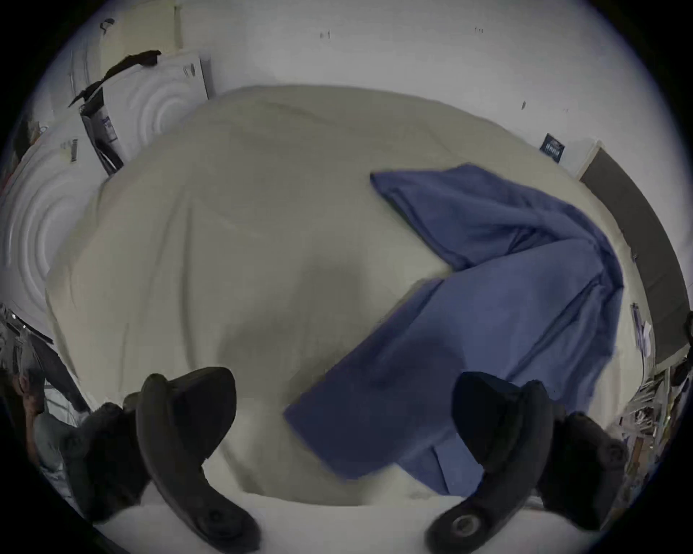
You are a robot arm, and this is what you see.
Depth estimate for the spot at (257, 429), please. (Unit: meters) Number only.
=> 0.096
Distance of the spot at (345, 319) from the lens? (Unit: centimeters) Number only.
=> 13.3
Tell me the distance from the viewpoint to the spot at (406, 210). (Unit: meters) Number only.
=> 0.183
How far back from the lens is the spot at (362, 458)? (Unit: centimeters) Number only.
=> 8.6
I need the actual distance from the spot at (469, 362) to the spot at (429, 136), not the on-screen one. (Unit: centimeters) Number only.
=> 37.5
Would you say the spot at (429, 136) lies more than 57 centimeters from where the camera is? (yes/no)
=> No.
